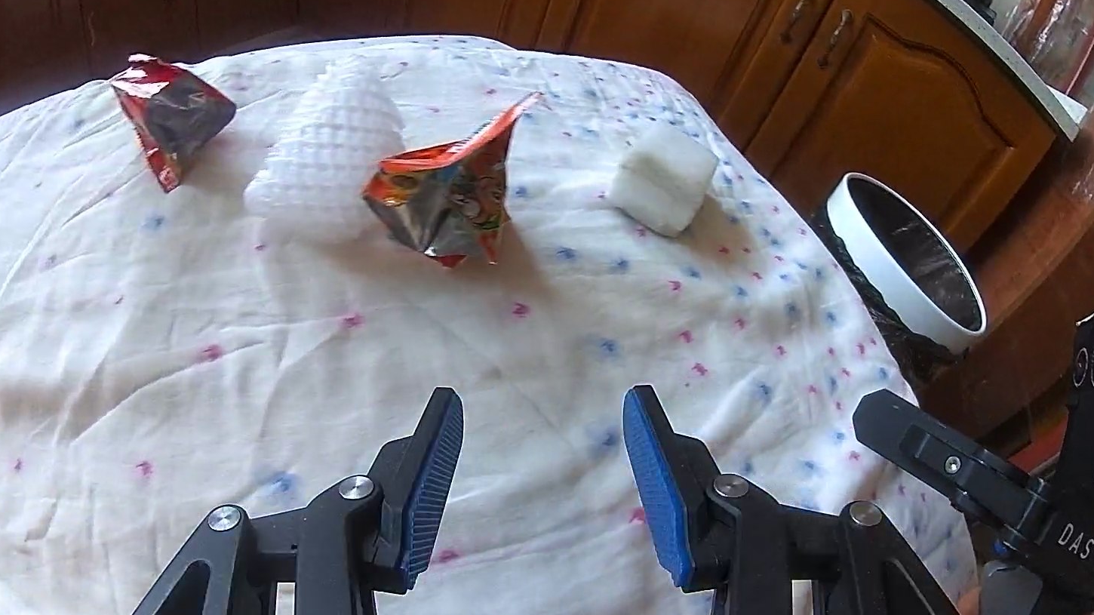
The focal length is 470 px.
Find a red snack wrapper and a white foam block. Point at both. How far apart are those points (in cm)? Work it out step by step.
Red snack wrapper: at (170, 119), depth ≈ 18.4 cm
White foam block: at (662, 178), depth ≈ 27.7 cm
Difference in the image plane ≈ 27.5 cm
Depth difference = 27.7 − 18.4 = 9.3 cm
Straight-line distance = √(difference in the image plane² + depth difference²) = √(27.5² + 9.3²) = 29.0 cm
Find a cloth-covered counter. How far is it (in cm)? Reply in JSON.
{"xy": [159, 368], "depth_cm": 14.9}
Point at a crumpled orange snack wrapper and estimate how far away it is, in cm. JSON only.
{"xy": [453, 198], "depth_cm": 19.8}
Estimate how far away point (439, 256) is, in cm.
22.0
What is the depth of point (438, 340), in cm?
20.4
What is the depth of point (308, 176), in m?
0.19
